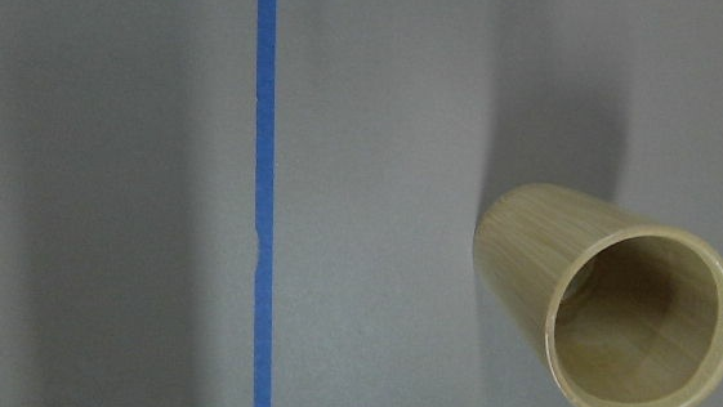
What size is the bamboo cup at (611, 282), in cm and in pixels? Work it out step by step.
Physical size ≈ 13.6 cm
Edges: (543, 185), (697, 403)
Size in pixels = √((697 − 543)² + (403 − 185)²) = 267 px
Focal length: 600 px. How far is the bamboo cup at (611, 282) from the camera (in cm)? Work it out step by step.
Distance from the camera = focal length × physical size / size in pixels = 600 × 13.6 / 267 = 30.6 cm
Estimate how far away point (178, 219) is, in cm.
33.1
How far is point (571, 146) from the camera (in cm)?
35.3
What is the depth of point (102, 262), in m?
0.329
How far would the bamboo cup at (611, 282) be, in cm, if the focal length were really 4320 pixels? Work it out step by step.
Distance from the camera = focal length × physical size / size in pixels = 4320 × 13.6 / 267 = 220.0 cm
